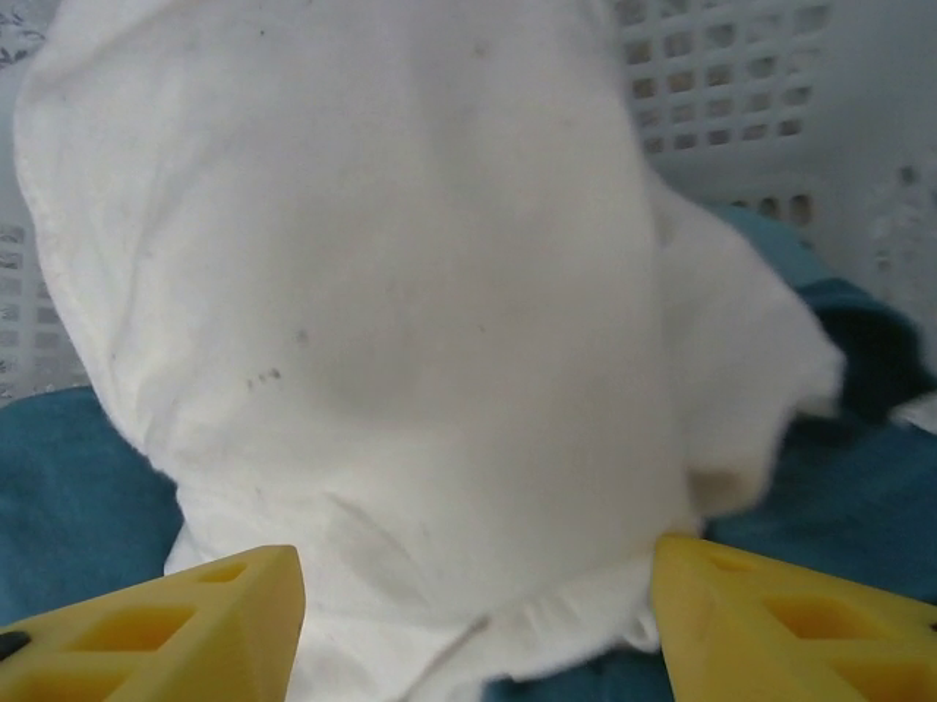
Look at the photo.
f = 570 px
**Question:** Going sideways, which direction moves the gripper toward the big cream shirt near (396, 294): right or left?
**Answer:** left

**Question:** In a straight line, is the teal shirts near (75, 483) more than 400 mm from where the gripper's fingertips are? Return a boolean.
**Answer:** False

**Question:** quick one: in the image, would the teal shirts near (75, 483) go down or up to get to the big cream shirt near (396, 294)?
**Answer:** up

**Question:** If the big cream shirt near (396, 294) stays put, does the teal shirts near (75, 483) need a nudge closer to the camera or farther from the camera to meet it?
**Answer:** closer

